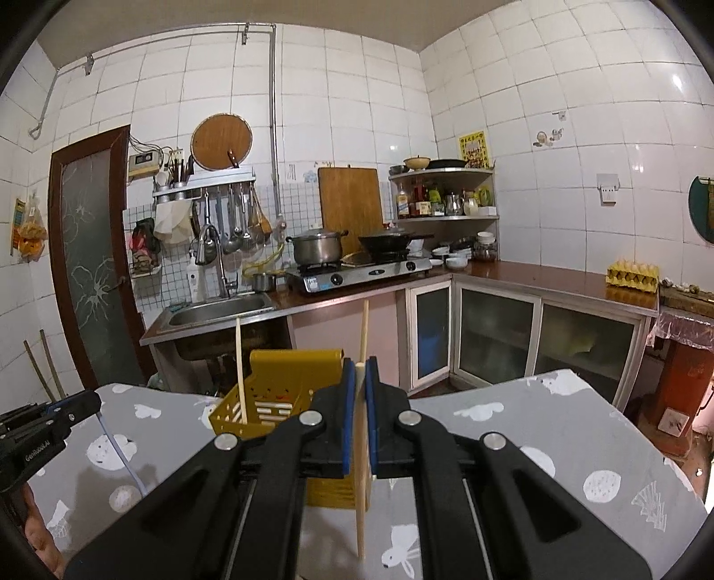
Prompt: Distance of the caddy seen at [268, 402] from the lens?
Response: Roughly 0.30 m from the viewpoint.

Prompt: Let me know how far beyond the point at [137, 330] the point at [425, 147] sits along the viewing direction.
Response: Around 0.75 m, I think.

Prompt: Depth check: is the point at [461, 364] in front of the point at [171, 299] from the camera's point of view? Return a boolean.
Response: false

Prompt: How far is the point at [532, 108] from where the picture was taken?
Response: 1.19 m, roughly.

